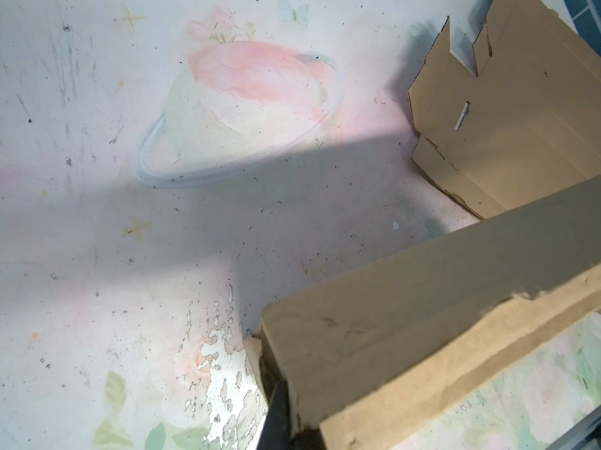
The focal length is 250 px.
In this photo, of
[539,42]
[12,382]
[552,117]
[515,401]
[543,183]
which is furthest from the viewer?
[539,42]

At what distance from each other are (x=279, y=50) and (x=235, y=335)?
0.32 m

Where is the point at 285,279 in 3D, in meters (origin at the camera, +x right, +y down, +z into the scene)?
(-0.017, 0.056, 0.266)

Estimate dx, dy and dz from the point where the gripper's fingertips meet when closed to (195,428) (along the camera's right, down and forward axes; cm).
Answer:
(-9.0, 11.4, 12.2)

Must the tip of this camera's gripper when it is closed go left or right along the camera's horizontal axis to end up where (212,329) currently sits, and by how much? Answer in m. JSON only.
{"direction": "left", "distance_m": 0.081}

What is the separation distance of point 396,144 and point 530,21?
0.39 meters

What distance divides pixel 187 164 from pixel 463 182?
35.7cm

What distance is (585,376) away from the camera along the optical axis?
360mm

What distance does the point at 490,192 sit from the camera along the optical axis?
0.38 meters

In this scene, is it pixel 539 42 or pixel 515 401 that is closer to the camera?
pixel 515 401

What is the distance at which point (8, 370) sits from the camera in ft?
0.60

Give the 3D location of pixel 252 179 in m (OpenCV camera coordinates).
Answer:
(-0.054, -0.046, 0.283)

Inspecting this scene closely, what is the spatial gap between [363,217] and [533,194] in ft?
0.96

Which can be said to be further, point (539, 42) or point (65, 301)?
point (539, 42)

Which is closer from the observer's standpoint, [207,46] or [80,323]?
[80,323]

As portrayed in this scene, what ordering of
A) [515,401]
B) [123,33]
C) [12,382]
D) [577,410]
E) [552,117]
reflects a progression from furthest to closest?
1. [552,117]
2. [577,410]
3. [515,401]
4. [123,33]
5. [12,382]

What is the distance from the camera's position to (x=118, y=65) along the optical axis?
26.9cm

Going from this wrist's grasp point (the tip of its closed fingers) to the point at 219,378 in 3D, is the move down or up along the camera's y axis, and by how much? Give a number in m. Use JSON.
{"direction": "down", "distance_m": 0.078}

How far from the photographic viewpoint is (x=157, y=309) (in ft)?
0.74

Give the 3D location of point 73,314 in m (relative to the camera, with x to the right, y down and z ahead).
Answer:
(-0.199, 0.073, 0.206)

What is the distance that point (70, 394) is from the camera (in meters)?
0.19

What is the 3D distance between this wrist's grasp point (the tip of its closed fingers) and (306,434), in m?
0.03

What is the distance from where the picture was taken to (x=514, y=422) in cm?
30.9

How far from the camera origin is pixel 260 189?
28.2 cm

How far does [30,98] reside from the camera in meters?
0.24

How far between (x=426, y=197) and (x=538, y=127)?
26.3cm

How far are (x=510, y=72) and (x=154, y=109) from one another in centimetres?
54.0
